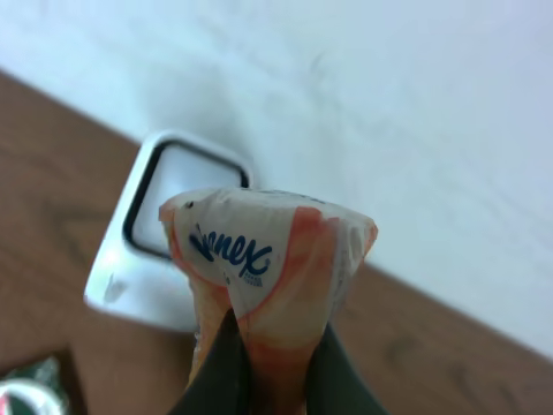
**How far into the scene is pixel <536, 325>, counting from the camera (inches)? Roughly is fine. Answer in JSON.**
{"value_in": 18}

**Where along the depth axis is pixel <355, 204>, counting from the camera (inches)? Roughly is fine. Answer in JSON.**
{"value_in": 14}

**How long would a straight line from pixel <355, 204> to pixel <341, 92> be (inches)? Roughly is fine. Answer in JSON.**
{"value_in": 5}

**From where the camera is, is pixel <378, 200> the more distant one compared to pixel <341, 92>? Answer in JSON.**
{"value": true}

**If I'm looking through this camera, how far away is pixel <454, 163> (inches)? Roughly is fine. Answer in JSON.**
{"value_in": 12}

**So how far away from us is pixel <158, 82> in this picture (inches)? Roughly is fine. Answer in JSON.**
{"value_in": 12}

